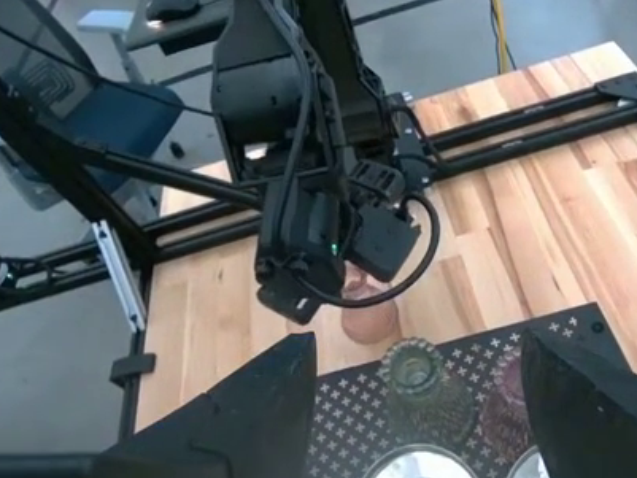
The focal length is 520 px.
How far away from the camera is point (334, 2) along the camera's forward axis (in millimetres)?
522

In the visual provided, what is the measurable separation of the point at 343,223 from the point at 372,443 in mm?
172

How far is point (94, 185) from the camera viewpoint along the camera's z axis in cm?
67.5

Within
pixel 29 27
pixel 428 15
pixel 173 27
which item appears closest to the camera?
pixel 173 27

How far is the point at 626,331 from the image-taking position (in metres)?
0.50

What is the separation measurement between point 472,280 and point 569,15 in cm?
238.2

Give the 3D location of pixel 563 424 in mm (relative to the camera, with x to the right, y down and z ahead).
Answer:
(41, 31, 81)

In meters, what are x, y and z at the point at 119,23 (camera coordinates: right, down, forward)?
(-0.684, -0.754, 1.905)

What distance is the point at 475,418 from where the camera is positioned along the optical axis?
1.212 ft

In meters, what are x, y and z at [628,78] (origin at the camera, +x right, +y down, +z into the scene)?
(0.444, -0.231, 0.696)

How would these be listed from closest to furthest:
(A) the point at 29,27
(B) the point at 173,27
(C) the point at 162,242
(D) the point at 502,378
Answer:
1. (D) the point at 502,378
2. (C) the point at 162,242
3. (B) the point at 173,27
4. (A) the point at 29,27

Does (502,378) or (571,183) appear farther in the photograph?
(571,183)

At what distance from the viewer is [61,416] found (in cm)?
178.6

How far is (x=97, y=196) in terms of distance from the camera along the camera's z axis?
2.251 feet

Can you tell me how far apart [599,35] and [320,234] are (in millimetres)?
2481

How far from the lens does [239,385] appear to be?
3.09 inches

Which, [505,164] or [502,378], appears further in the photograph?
[505,164]

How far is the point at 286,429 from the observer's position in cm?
8.0

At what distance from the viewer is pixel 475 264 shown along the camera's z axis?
61.1 cm

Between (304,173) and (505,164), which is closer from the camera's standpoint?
(304,173)

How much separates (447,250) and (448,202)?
80mm

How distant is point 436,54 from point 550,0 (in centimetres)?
67.5

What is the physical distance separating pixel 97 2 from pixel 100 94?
170.5 centimetres
